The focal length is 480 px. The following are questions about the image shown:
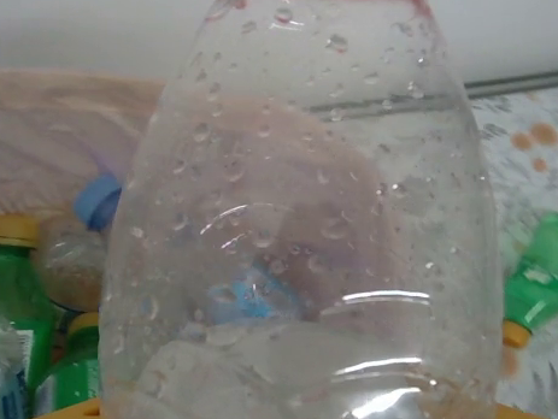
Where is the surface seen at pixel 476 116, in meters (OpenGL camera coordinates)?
(0.265, 0.125, -0.648)

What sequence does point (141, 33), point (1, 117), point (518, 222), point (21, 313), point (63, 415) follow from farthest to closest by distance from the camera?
point (518, 222)
point (141, 33)
point (21, 313)
point (1, 117)
point (63, 415)

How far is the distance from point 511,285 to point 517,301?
17 millimetres

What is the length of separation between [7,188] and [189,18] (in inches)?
11.57

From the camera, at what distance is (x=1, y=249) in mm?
265

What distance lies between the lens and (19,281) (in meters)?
0.269

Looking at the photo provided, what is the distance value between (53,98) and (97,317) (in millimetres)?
139

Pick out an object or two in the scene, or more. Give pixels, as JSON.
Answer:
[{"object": "red-capped bottle", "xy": [295, 278]}]

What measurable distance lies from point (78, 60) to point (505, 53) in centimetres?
57.0

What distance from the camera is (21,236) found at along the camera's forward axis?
268 millimetres

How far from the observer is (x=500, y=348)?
48.6cm

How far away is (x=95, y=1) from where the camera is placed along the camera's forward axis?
0.439 metres

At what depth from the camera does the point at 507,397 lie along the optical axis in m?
0.476

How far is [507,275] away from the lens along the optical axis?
0.531 m

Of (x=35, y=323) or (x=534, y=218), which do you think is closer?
(x=35, y=323)

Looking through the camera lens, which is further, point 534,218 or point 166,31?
point 534,218

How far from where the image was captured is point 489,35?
645 millimetres

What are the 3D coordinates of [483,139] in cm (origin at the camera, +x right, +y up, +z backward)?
(26.9, 9.2, -63.3)
